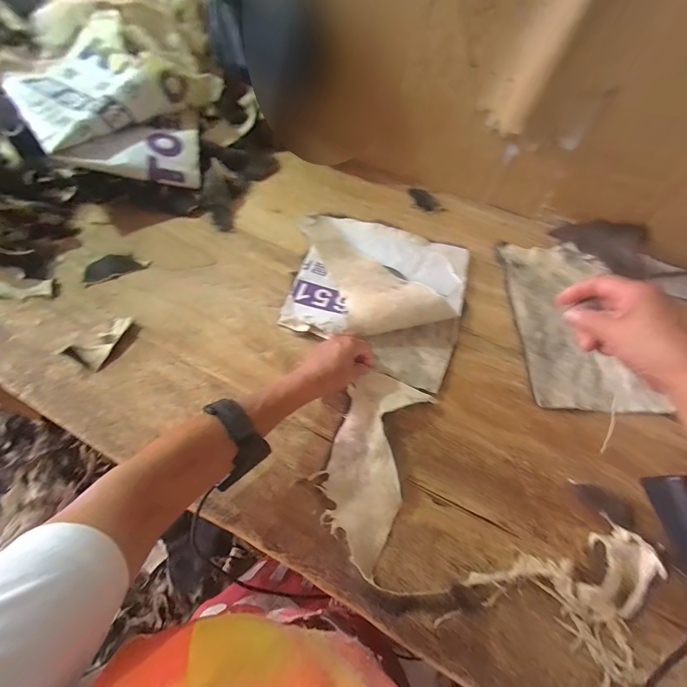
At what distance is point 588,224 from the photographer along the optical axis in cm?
67.3

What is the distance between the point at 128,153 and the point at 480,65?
0.648 metres

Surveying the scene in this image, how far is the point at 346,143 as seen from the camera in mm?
793

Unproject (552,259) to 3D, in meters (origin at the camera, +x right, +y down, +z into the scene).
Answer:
(0.398, -0.159, 0.639)

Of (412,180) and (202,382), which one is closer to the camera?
(202,382)

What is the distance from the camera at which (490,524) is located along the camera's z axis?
1.322 ft

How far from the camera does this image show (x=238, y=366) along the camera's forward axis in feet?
1.642

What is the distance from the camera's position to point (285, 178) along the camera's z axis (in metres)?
0.768

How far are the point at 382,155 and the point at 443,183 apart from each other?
0.512 feet

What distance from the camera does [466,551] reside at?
0.386 metres

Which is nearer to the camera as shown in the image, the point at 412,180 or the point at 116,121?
the point at 116,121

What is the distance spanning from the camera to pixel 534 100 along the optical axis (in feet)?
1.815

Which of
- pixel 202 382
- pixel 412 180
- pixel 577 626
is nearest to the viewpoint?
pixel 577 626

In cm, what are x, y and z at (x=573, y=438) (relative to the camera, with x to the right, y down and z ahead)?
(31.5, 13.0, 45.9)

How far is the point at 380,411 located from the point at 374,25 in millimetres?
687

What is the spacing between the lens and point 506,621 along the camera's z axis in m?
0.353

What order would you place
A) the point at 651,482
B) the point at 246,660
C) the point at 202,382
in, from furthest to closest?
the point at 202,382, the point at 651,482, the point at 246,660

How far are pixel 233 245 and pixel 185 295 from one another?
0.473 feet

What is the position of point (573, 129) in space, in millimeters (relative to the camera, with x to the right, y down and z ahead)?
(401, -374, 585)

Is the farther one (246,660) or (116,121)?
(116,121)

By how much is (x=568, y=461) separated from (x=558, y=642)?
19.6 centimetres

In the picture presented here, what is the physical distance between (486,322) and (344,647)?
18.59 inches

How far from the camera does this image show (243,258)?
0.629m
